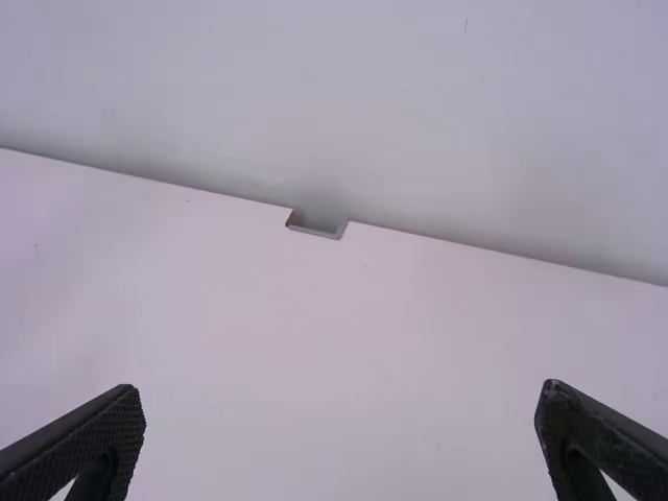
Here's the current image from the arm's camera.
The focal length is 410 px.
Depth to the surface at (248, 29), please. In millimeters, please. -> 351 millimeters
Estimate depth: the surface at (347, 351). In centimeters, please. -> 34.8 centimeters
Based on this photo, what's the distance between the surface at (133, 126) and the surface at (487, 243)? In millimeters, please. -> 432 millimeters
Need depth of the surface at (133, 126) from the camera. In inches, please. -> 19.2 inches
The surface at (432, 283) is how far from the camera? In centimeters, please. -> 39.2 centimeters
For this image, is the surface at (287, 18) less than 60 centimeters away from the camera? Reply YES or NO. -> YES
